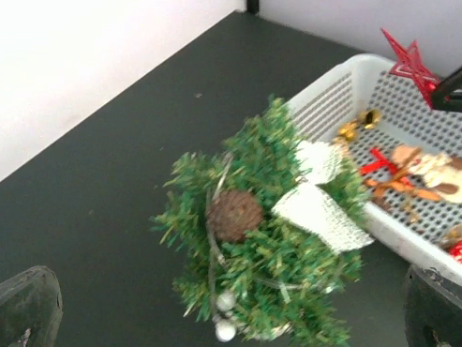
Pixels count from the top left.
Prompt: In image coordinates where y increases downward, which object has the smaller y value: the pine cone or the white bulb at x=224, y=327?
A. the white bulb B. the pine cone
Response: B. the pine cone

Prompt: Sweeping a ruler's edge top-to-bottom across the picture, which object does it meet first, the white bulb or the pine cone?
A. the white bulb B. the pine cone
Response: B. the pine cone

